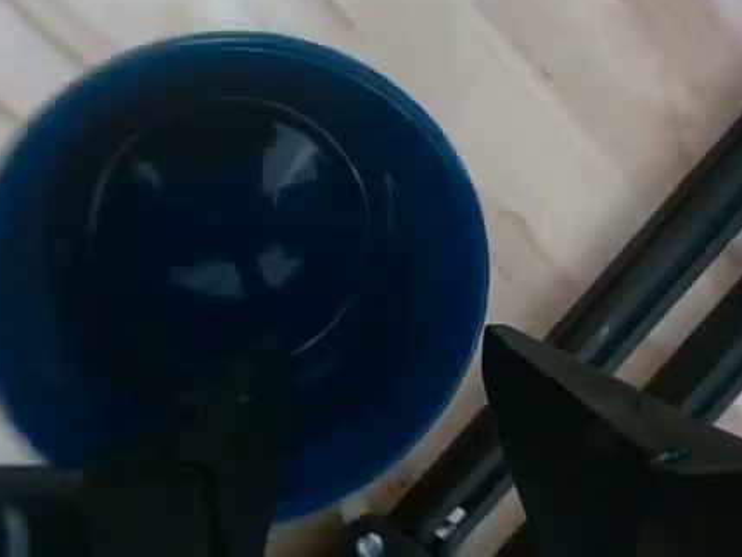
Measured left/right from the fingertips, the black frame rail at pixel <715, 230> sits 13.4 cm to the right.
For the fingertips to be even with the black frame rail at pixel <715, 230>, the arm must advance 10.5 cm.
